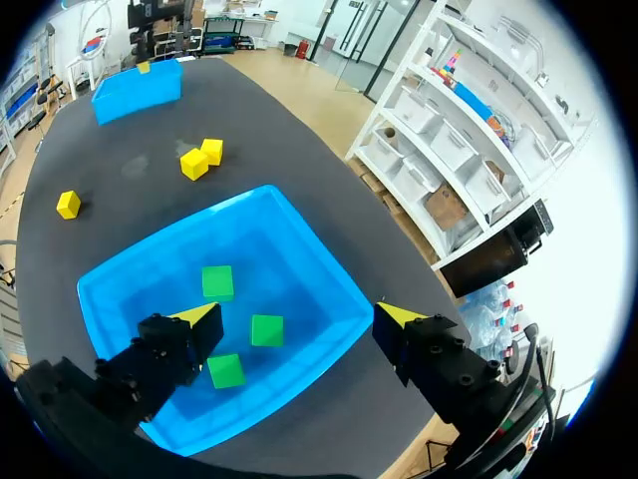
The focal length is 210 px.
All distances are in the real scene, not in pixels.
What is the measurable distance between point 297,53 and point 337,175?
12.737ft

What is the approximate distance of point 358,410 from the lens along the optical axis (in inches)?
7.36

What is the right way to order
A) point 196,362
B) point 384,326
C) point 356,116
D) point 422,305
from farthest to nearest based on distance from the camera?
point 356,116 > point 422,305 > point 384,326 > point 196,362

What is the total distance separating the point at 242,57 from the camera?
2280 mm

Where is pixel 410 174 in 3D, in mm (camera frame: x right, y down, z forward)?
(692, -400, 1266)

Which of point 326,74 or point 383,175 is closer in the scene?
point 383,175

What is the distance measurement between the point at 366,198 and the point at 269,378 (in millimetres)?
309

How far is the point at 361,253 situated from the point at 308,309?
0.114 m

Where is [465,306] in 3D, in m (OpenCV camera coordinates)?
(1.132, 0.528, 1.137)

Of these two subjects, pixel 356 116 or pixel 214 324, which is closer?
pixel 214 324

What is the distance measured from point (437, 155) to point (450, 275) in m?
0.915

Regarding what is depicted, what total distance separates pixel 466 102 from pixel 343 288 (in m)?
1.235

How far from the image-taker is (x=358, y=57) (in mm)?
2173

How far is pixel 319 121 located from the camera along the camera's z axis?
1.798 m

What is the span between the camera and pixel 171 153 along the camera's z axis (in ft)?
0.918

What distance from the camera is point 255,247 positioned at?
248mm

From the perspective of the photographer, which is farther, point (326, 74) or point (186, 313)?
point (326, 74)

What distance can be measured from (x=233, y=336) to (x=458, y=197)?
1.497m

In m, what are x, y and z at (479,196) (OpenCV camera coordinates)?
(1.047, -0.227, 0.949)

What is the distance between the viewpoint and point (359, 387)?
0.203 metres

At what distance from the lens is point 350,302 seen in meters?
0.192

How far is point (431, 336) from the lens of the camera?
0.062 m

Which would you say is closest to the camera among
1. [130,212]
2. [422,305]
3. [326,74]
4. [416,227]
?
[130,212]
